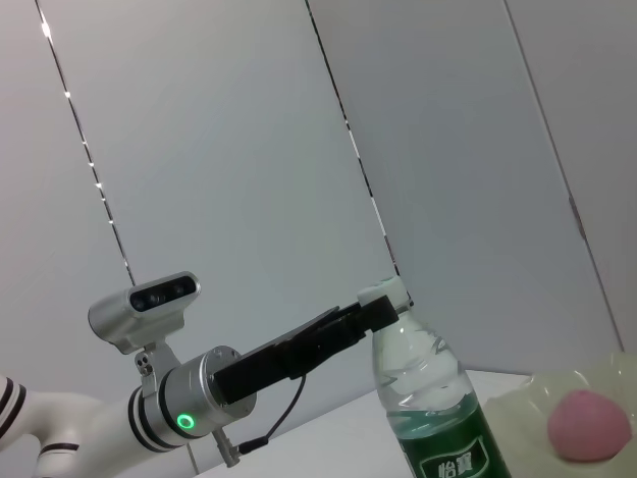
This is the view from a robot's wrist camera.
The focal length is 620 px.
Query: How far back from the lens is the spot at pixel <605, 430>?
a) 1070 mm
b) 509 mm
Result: b)
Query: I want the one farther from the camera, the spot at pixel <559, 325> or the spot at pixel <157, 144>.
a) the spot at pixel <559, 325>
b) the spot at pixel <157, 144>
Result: b)
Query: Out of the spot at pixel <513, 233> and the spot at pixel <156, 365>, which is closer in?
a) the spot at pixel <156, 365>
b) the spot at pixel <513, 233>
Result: a)
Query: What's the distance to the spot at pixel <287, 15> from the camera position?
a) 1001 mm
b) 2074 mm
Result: a)
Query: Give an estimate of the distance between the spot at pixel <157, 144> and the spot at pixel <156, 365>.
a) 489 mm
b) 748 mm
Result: a)
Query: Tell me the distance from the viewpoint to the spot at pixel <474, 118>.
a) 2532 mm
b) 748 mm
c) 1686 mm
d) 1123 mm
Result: b)
